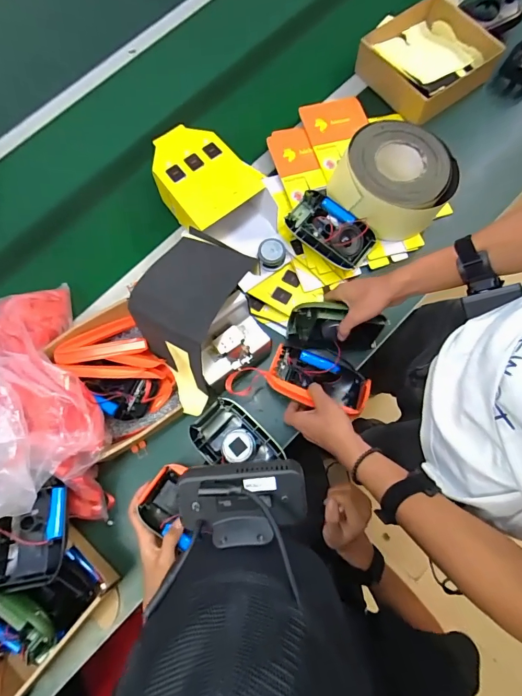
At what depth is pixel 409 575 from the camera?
1246 millimetres

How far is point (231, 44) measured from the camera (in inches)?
40.56

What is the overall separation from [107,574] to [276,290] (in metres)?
0.525

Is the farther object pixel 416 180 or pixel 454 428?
pixel 416 180

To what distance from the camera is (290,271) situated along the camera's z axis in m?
0.717

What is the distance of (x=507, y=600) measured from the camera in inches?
13.92

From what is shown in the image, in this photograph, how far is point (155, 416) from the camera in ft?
2.127

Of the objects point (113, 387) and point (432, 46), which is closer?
point (113, 387)

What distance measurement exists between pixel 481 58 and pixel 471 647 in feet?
3.439

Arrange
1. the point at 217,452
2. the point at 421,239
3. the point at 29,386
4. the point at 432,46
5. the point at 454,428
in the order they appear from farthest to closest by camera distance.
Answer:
the point at 432,46
the point at 421,239
the point at 217,452
the point at 29,386
the point at 454,428

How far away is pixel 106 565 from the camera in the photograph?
582mm

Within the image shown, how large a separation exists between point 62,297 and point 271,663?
65.7cm

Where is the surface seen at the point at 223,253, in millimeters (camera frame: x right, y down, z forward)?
(-55, -139, 569)

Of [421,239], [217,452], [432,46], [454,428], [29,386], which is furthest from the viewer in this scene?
[432,46]

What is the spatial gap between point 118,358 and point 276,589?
0.455m

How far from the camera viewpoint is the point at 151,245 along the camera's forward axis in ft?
2.408

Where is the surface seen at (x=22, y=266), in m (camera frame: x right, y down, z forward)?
(-0.449, -0.154, 0.728)

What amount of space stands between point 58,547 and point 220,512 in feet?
1.201

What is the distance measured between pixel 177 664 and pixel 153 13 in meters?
1.193

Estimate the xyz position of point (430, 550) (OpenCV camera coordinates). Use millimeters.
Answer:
(178, 212, 409)

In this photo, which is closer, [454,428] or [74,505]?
[454,428]

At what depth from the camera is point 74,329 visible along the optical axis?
0.645 m

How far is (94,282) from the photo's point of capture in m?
0.763
